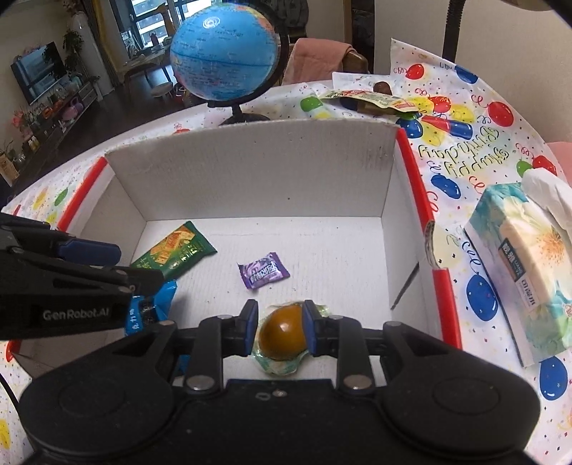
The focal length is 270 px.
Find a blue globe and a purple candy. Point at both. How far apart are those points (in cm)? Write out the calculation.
Blue globe: at (223, 49), depth ≈ 22.4 cm
Purple candy: at (267, 270), depth ≈ 23.7 cm
Gap in the image plane ≈ 23.6 cm
Depth gap = 23.7 - 22.4 = 1.3 cm
Distance = √(gap in the image plane² + depth gap²) = √(23.6² + 1.3²) = 23.6 cm
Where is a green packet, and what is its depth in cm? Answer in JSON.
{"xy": [185, 246], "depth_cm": 25.6}
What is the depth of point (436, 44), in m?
0.493
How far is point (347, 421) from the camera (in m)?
0.045
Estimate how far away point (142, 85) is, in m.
2.999
